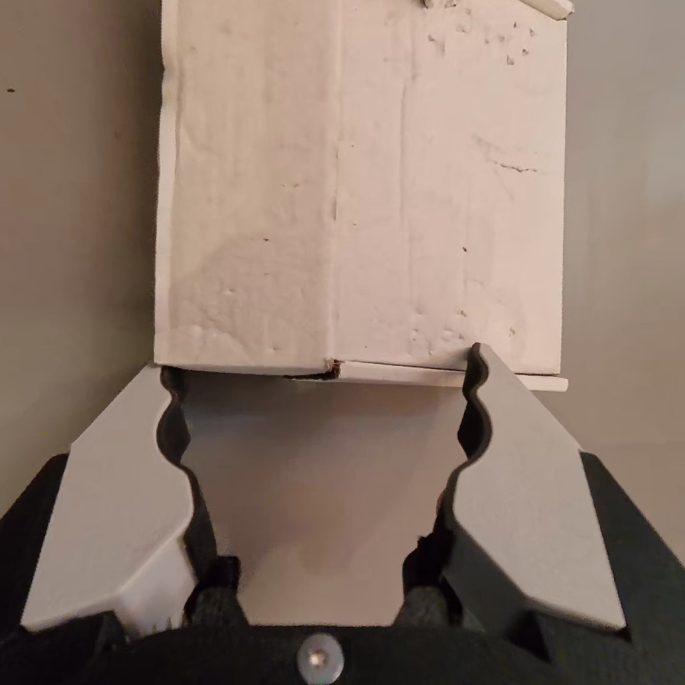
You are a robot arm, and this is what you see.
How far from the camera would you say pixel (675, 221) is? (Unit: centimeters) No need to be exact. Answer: 31 centimeters.
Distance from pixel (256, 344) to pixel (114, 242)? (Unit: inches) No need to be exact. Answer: 3 inches.
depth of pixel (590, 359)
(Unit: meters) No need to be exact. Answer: 0.26 meters.
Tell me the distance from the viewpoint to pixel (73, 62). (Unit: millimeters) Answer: 144 millimeters.
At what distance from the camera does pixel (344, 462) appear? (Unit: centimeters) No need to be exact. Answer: 18 centimeters.
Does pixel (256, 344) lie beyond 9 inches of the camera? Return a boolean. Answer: False
